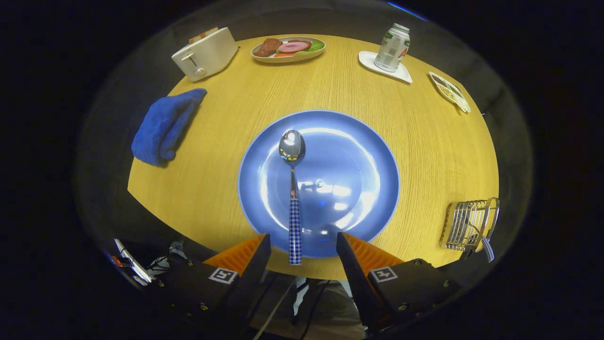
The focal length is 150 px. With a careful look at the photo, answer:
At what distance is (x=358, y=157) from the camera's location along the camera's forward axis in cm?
20.1

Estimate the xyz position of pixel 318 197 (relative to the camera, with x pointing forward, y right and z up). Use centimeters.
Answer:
(19.5, 1.7, -3.1)

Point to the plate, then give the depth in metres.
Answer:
(358, 156), 0.201 metres

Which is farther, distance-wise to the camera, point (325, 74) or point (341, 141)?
point (325, 74)

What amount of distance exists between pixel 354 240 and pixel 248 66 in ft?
1.55

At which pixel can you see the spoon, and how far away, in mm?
(293,189), 182 mm

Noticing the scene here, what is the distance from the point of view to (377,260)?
9.0 cm

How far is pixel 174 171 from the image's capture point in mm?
227

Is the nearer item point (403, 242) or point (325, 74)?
point (403, 242)

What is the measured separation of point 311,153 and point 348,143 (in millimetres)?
55

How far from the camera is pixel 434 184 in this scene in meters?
0.19

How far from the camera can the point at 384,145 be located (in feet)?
0.59

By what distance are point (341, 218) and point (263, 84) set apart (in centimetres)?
31.7

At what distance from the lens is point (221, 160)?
0.22 m

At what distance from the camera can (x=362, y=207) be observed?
0.613 ft

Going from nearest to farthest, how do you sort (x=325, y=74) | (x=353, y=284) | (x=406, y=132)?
(x=353, y=284) → (x=406, y=132) → (x=325, y=74)

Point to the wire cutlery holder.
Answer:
[467, 224]

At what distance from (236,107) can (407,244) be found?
0.40 m

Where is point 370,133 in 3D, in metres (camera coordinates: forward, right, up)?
(0.187, 0.087, 0.065)

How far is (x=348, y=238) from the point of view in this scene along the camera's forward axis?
0.443 ft
